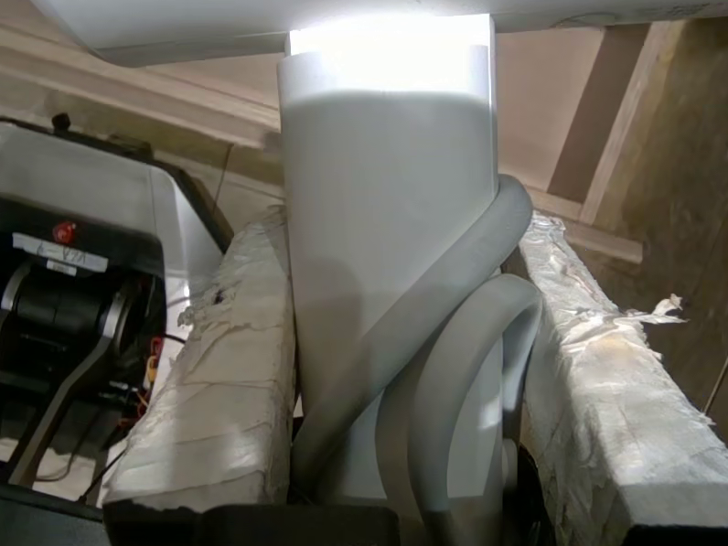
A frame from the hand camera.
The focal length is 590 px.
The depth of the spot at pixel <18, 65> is 51.8 centimeters.
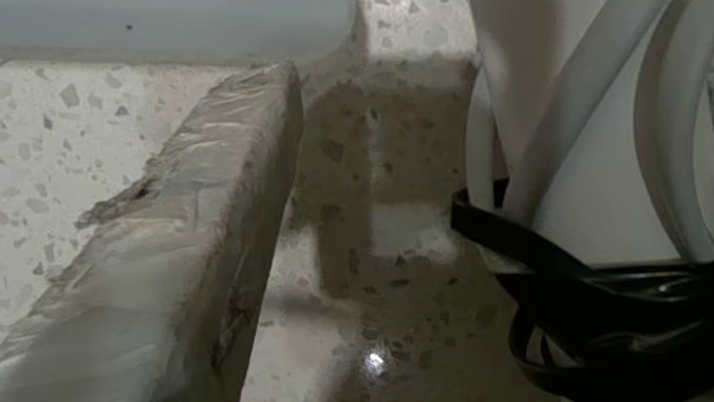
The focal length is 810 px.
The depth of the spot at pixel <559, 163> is 11.6 centimeters.
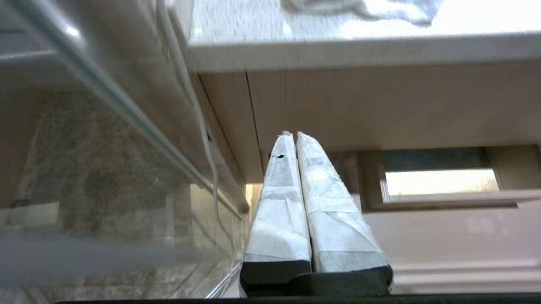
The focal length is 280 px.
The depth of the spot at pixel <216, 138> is 40.1 centimeters.
